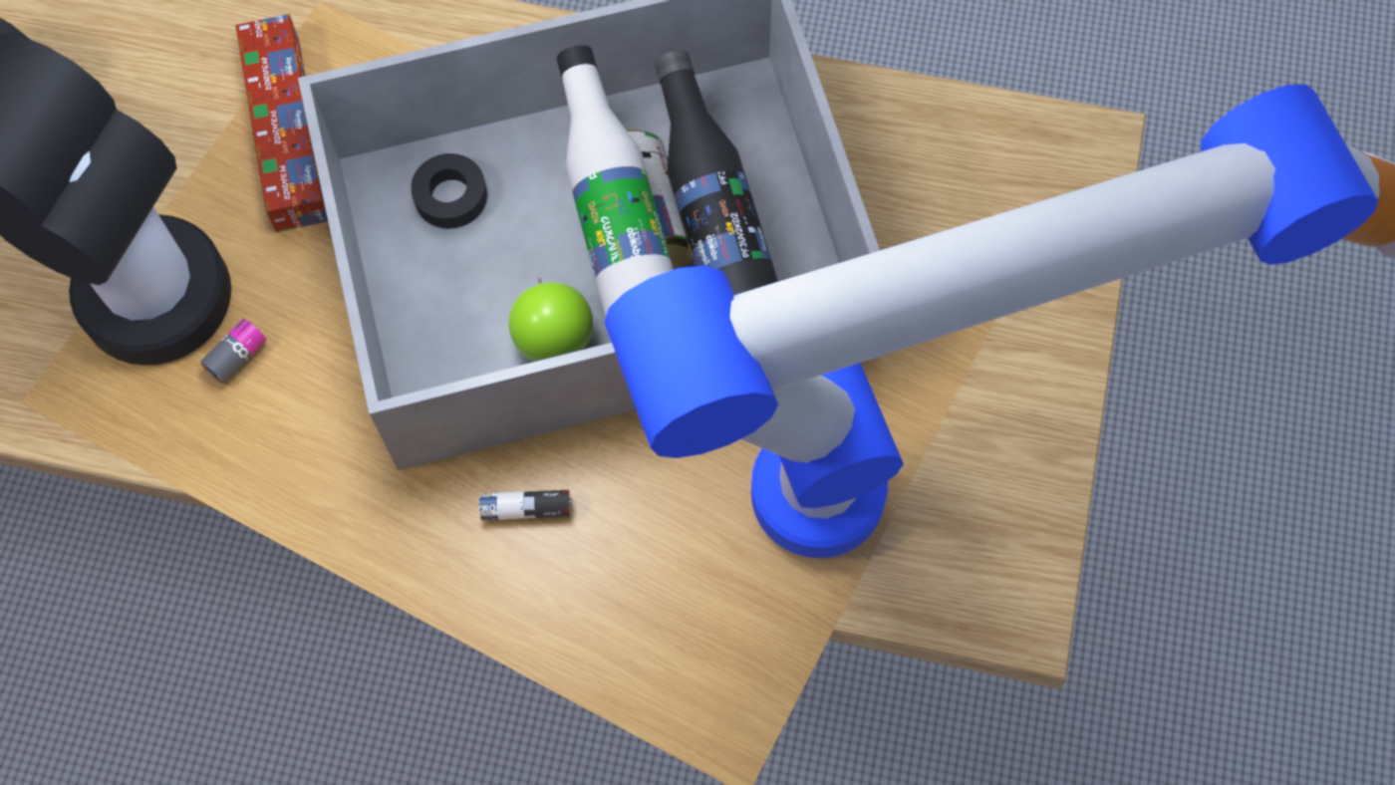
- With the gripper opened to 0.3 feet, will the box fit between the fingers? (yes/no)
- yes
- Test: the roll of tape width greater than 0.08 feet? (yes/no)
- yes
